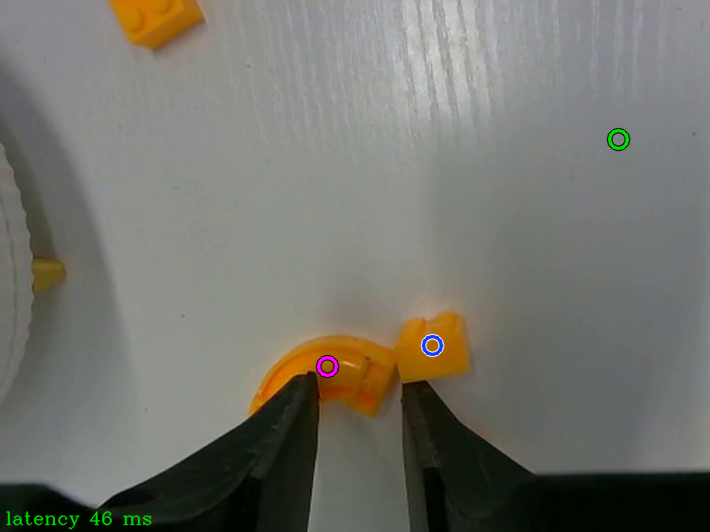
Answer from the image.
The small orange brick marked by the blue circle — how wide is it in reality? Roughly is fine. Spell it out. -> Two centimetres.
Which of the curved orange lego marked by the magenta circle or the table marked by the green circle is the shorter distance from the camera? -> The table.
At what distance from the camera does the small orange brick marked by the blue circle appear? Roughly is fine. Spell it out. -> Fourteen centimetres.
